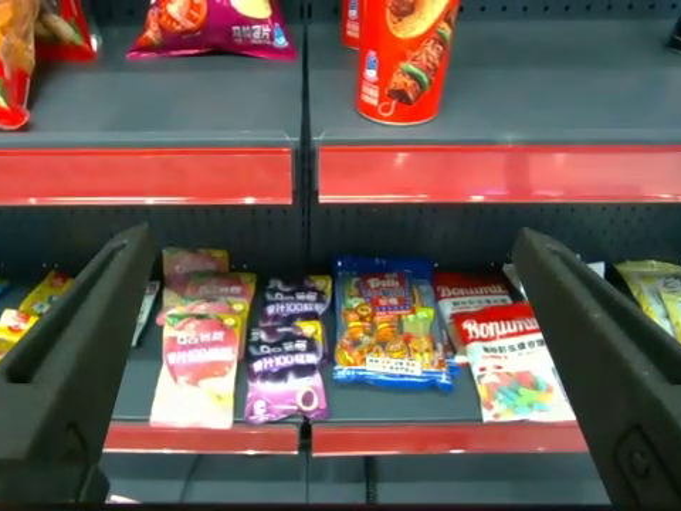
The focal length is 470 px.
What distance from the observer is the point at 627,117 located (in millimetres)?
366

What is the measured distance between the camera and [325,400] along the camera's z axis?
61.7 cm

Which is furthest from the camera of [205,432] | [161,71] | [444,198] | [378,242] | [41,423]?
[378,242]

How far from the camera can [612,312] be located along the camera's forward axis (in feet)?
0.324

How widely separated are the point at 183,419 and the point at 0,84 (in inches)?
17.09

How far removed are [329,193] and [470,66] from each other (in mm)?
216

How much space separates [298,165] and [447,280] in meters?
0.528

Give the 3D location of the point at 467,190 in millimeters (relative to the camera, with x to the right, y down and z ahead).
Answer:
(89, -45, 336)

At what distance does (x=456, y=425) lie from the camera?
614 millimetres

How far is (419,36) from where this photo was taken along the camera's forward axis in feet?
1.020

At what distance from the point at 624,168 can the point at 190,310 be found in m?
0.569

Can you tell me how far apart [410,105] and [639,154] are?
16.1 cm

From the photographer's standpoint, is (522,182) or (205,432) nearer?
(522,182)

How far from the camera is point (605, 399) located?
9.2cm

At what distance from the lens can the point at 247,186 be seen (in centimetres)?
32.6

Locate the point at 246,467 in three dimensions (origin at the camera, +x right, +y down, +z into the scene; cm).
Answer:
(-19.2, 43.3, 91.7)

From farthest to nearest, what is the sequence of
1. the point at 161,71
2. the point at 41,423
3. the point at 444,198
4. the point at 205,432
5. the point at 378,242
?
the point at 378,242, the point at 205,432, the point at 161,71, the point at 444,198, the point at 41,423

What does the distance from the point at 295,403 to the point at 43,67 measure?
0.478 metres

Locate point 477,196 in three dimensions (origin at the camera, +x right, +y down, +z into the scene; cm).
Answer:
(9.7, -4.1, 33.8)

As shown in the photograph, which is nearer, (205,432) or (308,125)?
(308,125)

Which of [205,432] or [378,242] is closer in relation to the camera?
[205,432]

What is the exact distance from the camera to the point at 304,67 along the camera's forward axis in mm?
452

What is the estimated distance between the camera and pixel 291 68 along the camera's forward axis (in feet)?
1.428
